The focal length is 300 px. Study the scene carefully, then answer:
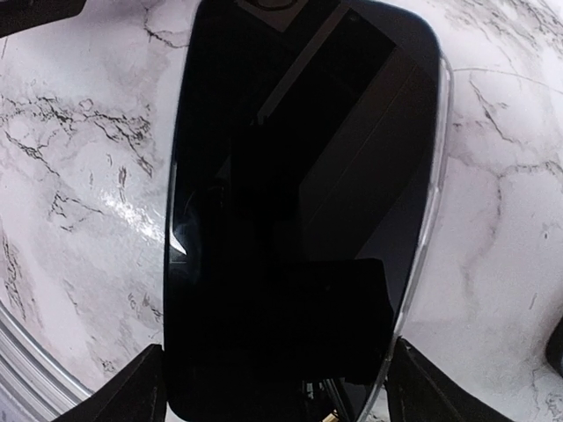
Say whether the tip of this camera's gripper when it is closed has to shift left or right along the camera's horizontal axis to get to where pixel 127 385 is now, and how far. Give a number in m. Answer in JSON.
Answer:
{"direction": "left", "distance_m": 0.040}

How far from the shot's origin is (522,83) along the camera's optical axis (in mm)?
88

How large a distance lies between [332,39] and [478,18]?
0.068 m

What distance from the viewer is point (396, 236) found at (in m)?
0.091

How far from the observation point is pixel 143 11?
9.6 cm

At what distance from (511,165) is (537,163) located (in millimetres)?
16

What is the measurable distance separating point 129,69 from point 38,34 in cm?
6.9

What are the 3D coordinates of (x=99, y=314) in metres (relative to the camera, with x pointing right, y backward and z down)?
(-0.071, -0.105, 0.043)

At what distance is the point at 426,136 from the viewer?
8.8cm

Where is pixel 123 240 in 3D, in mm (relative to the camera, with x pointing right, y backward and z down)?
(-55, -102, 12)

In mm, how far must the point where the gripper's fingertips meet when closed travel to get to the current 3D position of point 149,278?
54

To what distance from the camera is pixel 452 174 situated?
3.65 inches

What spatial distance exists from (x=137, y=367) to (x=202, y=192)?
0.186 feet

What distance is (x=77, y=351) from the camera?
0.108 metres

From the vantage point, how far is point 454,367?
0.097 meters

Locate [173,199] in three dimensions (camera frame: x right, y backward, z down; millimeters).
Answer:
(-31, -91, -3)

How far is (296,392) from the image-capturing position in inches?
3.59

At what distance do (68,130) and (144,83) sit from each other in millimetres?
39

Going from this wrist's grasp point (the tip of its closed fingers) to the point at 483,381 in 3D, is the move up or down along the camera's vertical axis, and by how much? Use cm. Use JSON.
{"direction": "down", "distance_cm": 2.4}

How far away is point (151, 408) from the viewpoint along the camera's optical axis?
0.254 feet

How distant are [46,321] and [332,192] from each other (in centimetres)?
13.9

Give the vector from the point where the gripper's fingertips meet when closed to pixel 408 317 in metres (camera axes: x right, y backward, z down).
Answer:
(0.047, -0.003, -0.013)
